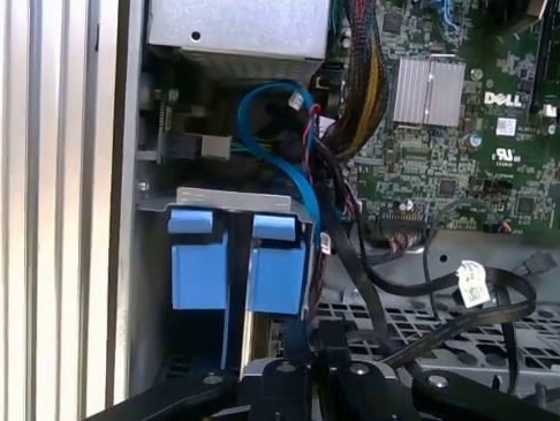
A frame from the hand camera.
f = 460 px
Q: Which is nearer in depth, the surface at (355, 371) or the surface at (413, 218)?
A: That's the surface at (355, 371).
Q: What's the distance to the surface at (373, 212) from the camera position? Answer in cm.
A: Close to 31.6 cm.
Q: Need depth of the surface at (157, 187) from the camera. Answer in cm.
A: Approximately 18.9 cm.
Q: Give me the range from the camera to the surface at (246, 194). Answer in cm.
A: Depth: 17.7 cm.
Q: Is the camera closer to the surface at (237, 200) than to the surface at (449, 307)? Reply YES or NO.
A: YES
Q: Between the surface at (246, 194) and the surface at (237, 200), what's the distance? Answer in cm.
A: They're about 0.4 cm apart.
